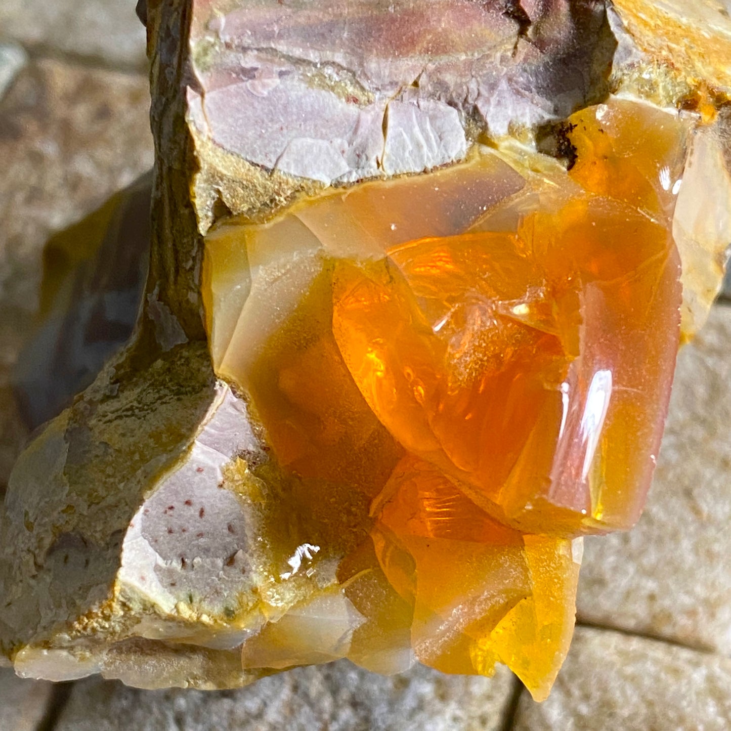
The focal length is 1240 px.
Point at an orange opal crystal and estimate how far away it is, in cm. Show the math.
Location: (467, 380)
Opposite edges: (392, 670), (572, 117)
Apparent size = √((572 − 392)² + (670 − 117)²) = 582 px
Physical size ≈ 5.0 cm
Depth = focal length × physical size / apparent size = 1240 × 5.0 / 582 = 10.7 cm
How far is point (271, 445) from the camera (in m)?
0.112
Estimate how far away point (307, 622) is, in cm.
11.6
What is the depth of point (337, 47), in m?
0.109
